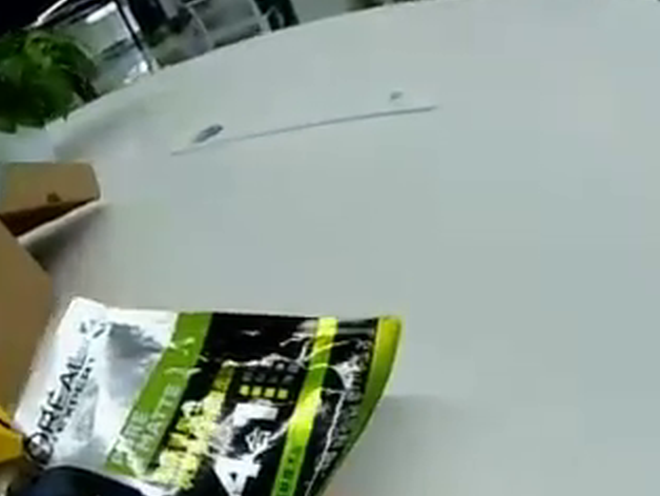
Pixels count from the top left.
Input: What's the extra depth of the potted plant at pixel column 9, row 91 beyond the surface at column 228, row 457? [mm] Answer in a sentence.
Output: Depth difference is 428 millimetres.
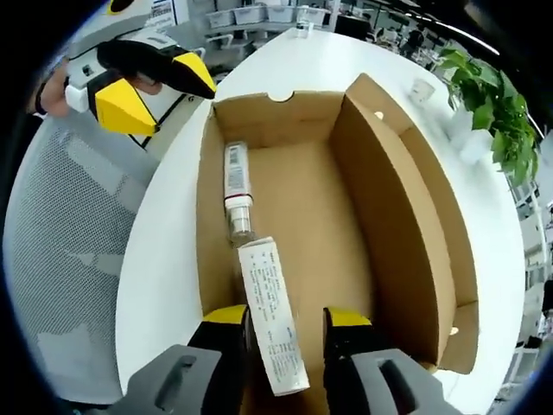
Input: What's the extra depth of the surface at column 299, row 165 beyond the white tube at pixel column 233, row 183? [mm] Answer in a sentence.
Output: Depth difference is 44 millimetres.
